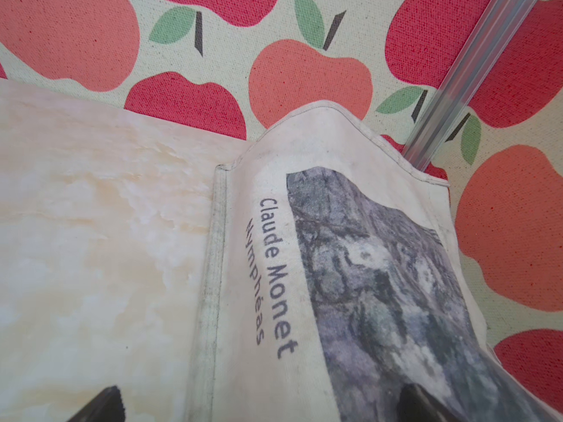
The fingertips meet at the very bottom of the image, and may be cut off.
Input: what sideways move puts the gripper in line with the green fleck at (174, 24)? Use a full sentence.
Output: To be in line with the green fleck at (174, 24), the fingertips should slide 4 inches to the left.
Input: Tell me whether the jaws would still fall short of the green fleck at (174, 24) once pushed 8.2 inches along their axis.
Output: Yep.
